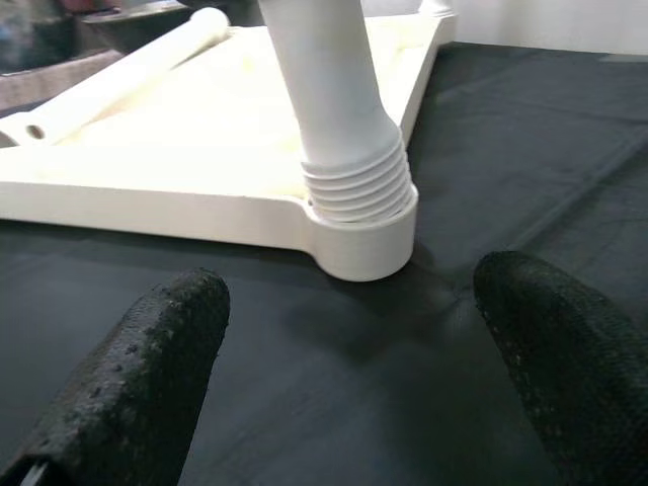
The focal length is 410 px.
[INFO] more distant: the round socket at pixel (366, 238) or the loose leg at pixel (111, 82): loose leg
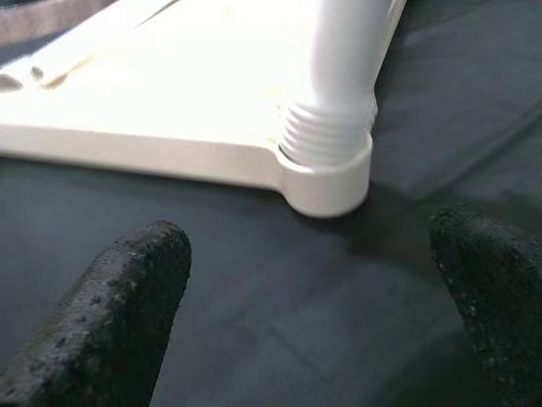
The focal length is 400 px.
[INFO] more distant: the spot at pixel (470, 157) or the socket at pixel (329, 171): spot at pixel (470, 157)
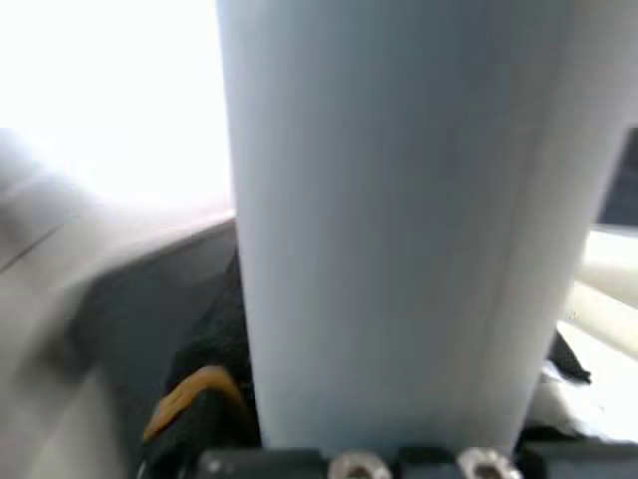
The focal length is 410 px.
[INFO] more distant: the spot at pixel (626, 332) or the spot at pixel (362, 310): spot at pixel (626, 332)
